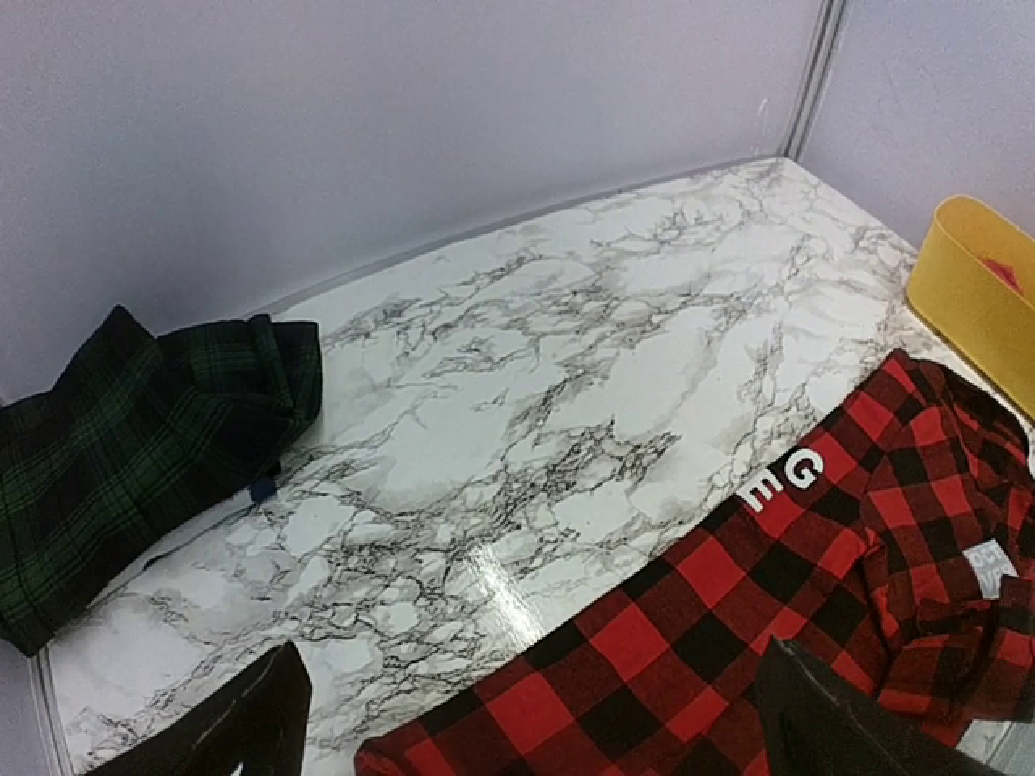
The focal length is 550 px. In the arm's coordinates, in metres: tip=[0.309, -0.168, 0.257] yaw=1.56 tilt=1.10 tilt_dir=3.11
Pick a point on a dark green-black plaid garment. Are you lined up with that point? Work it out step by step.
Dark green-black plaid garment: at (152, 429)
Spot straight below the gripper: (518, 738)
Gap right in the image ≈ -0.264 m
Gap up in the image ≈ 0.170 m
Image right, in the arm's axes = (cos(yaw), sin(yaw)) = (cos(1.56), sin(1.56)) = (0.011, 1.000)
Image up, in the arm's axes = (-sin(yaw), cos(yaw)) = (-1.000, 0.011)
Move = gap right × image right + gap up × image up = -0.264 × (0.011, 1.000) + 0.170 × (-1.000, 0.011) = (-0.173, -0.262) m
Goal = tip + move = (0.309, -0.168) + (-0.173, -0.262) = (0.136, -0.430) m
Distance to move = √((-0.173)² + (-0.262)²) = 0.314 m
Lined up (within 0.02 m)? 0.314 ≥ 0.02, so no
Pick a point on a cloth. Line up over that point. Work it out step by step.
Cloth: at (835, 550)
Spot straight below the gripper: (518, 738)
Gap right in the image ≈ 0.223 m
Gap up in the image ≈ 0.106 m
Image right, in the arm's axes = (cos(yaw), sin(yaw)) = (cos(1.56), sin(1.56)) = (0.011, 1.000)
Image up, in the arm's axes = (-sin(yaw), cos(yaw)) = (-1.000, 0.011)
Move = gap right × image right + gap up × image up = 0.223 × (0.011, 1.000) + 0.106 × (-1.000, 0.011) = (-0.104, 0.224) m
Goal = tip + move = (0.309, -0.168) + (-0.104, 0.224) = (0.205, 0.056) m
Distance to move = √((-0.104)² + 0.224²) = 0.247 m
Lined up to begin with (within 0.02 m)? 0.247 ≥ 0.02, so no
